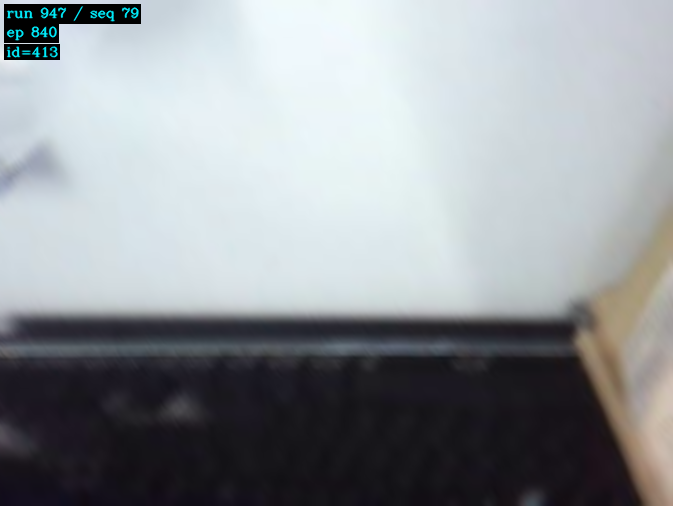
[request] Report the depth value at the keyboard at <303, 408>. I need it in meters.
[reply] Maybe 0.426m.
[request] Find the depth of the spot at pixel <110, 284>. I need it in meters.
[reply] Somewhere near 0.444m.
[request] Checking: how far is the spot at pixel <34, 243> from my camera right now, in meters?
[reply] The spot at pixel <34, 243> sits about 0.427m away.
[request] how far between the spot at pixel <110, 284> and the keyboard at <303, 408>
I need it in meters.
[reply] Estimated: 0.124m.
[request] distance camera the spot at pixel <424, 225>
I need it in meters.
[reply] It's roughly 0.350m from the lens.
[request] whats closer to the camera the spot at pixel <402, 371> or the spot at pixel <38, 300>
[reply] the spot at pixel <402, 371>
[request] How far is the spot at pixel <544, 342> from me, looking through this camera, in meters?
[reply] Roughly 0.380m from the viewpoint.
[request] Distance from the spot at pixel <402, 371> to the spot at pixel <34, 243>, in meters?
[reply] Around 0.201m.
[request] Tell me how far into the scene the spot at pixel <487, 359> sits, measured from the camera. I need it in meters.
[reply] I'd estimate 0.389m.
